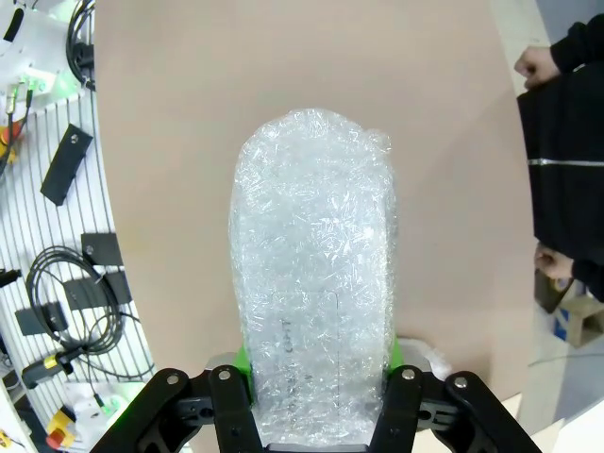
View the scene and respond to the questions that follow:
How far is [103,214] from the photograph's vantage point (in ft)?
1.829

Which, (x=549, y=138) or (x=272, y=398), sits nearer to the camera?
(x=272, y=398)

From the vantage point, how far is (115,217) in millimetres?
418

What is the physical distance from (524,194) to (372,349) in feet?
1.500

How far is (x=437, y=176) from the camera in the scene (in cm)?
42.3

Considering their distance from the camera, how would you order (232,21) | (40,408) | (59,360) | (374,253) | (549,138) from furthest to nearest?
(40,408) → (59,360) → (549,138) → (232,21) → (374,253)

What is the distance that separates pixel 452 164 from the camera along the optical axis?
42.1 centimetres

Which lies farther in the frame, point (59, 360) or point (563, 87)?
point (59, 360)

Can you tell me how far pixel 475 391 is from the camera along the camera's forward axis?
0.086 m

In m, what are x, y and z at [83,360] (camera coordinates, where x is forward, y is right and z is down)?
(0.588, -0.462, 0.268)

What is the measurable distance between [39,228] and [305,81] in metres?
0.588

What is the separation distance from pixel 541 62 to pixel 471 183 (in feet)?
0.997

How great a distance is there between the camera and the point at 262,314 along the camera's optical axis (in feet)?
0.329

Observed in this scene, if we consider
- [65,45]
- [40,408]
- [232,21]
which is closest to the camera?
[232,21]

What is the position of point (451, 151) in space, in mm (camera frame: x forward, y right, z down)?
(418, 199, -110)

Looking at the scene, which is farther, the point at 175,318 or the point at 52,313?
the point at 52,313

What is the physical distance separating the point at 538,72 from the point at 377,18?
32.9 centimetres

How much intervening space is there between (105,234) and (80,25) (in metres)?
0.409

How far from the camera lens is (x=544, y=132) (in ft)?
1.436

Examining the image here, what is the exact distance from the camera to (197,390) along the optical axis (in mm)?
98

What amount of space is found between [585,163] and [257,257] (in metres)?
0.497

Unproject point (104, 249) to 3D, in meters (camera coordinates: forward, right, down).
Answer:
(0.553, -0.360, 0.028)

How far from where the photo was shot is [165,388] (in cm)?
9.3
